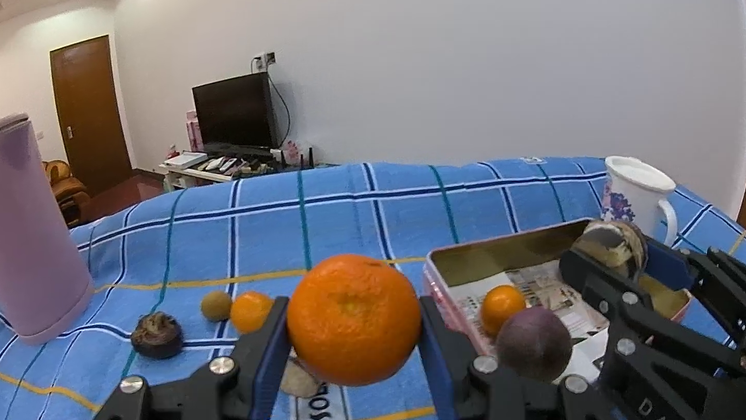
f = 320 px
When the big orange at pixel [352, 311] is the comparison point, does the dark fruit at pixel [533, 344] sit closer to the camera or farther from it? farther
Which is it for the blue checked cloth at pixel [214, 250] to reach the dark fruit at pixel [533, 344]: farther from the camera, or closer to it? closer
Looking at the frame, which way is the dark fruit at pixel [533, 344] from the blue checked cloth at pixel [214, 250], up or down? down
